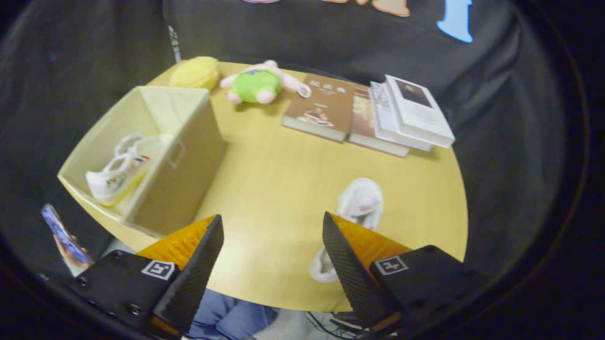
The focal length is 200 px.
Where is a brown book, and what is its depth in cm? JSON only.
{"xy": [316, 116], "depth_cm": 50.1}
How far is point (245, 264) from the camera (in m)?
0.277
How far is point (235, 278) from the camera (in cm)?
25.7
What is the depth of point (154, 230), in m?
0.216
